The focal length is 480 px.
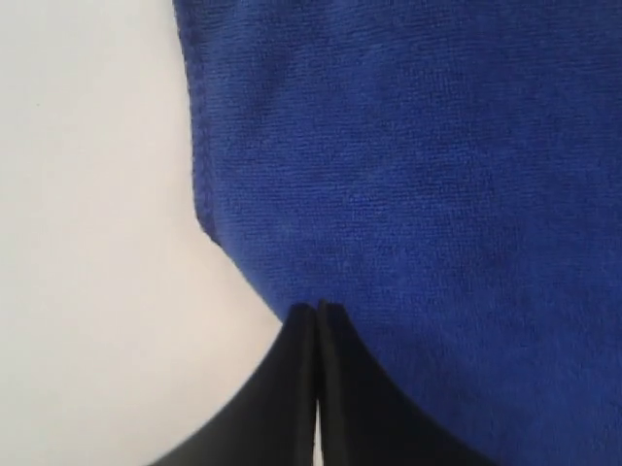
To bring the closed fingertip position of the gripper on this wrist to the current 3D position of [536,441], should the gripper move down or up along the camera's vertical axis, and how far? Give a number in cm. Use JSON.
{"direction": "down", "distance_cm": 4.1}

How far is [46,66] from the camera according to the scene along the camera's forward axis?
16.1cm

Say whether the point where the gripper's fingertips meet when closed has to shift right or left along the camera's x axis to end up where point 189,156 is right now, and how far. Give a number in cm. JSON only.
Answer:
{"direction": "left", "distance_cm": 4.2}

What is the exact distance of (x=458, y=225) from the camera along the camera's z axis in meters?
0.144

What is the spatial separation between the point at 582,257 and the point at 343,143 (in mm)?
79

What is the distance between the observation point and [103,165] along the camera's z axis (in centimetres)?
16.3

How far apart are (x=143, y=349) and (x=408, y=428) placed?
0.416ft

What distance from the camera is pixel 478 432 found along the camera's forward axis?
0.154 metres

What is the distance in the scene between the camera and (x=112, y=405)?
174 millimetres

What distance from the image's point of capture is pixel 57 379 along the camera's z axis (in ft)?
0.577

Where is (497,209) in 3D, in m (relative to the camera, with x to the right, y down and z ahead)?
(0.056, -0.001, 0.142)

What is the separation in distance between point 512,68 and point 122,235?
0.134 m

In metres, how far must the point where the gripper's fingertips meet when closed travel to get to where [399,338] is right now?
0.041

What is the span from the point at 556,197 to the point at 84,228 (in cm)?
15.3

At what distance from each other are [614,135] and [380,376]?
10.6cm

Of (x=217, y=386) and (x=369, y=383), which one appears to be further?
(x=217, y=386)

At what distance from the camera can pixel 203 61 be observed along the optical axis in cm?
14.5

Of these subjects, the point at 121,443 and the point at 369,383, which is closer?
the point at 369,383

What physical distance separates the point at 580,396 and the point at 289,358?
111mm

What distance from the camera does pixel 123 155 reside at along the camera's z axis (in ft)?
0.529

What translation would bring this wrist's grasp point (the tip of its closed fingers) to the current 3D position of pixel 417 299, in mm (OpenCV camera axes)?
(32, -5, 28)

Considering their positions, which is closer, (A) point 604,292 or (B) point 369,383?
(B) point 369,383

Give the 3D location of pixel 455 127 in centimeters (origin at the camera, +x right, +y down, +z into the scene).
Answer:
(4.3, -2.5, 14.1)

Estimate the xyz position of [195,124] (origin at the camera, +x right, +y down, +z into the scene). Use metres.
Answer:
(-0.035, -0.027, 0.149)

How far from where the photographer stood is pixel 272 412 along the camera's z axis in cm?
7.2
